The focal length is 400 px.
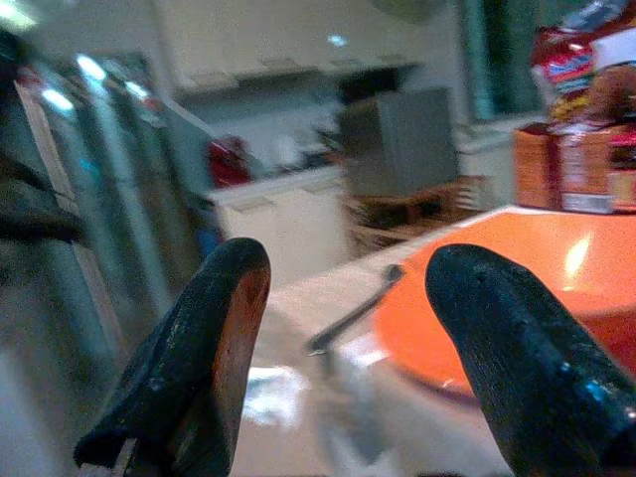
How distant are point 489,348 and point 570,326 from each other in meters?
0.02

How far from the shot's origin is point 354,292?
453 millimetres

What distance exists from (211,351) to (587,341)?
0.190ft

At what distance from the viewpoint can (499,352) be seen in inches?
2.83

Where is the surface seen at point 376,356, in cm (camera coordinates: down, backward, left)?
(9.7, -31.8, -4.6)

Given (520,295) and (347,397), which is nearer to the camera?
(520,295)

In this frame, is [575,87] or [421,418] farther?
[575,87]

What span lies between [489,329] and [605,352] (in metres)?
0.02

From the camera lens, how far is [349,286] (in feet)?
1.56

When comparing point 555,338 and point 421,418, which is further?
point 421,418

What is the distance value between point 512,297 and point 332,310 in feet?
1.17

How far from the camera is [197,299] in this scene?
7.1cm

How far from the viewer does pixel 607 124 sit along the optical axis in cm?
47.7

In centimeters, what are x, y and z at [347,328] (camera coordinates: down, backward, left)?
(8.8, -37.4, -2.7)

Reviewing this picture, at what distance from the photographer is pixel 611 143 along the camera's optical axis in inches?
18.35

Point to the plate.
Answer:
[436, 337]

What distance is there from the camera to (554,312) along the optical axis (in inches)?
2.60

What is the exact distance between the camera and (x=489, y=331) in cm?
7.5

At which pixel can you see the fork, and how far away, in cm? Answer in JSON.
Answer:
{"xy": [350, 319], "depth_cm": 39.0}
